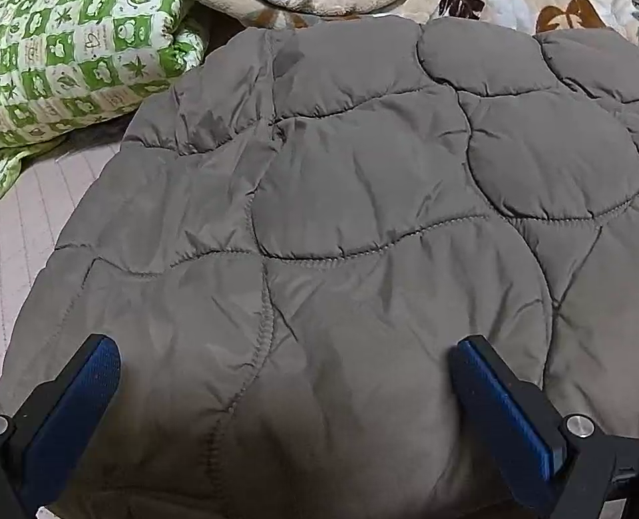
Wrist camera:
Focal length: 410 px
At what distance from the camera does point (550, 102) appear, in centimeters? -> The depth is 17.9 centimeters.
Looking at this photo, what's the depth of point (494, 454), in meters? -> 0.083 meters.
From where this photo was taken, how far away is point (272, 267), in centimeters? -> Estimated at 15.0 centimeters.
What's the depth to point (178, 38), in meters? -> Depth: 0.391 meters.
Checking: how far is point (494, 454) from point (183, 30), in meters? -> The distance is about 0.478 meters.
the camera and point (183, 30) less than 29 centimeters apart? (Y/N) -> N
